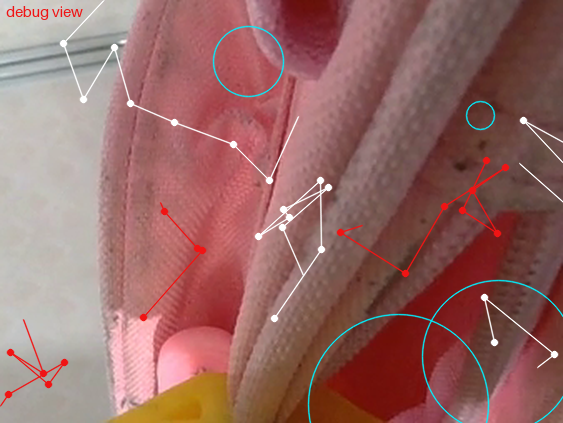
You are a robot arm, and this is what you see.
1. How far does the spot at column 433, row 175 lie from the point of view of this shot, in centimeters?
Roughly 7.6 centimeters
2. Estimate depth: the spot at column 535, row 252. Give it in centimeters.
Roughly 8.5 centimeters
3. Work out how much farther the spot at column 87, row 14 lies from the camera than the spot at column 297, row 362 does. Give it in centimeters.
Roughly 70.5 centimeters
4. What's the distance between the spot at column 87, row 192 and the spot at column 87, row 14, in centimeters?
Roughly 22.2 centimeters
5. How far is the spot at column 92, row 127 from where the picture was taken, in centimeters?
Roughly 84.1 centimeters
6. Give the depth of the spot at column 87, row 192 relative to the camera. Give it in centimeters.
Roughly 82.0 centimeters
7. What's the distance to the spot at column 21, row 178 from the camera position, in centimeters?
Roughly 79.6 centimeters
